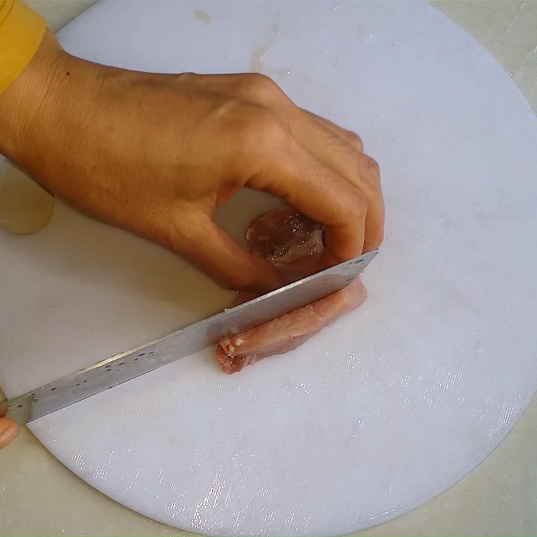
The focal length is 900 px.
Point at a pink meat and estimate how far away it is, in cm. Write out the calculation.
Position in the image: (294, 264)
Opposite edges: (267, 356), (309, 219)
Size in the image = √((309 − 267)² + (356 − 219)²) = 143 px
Actual size ≈ 8.5 cm
Depth = focal length × actual size / size in the image = 900 × 8.5 / 143 = 53.5 cm
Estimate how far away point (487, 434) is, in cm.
53.6
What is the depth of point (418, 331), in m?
0.546
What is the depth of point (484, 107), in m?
0.578
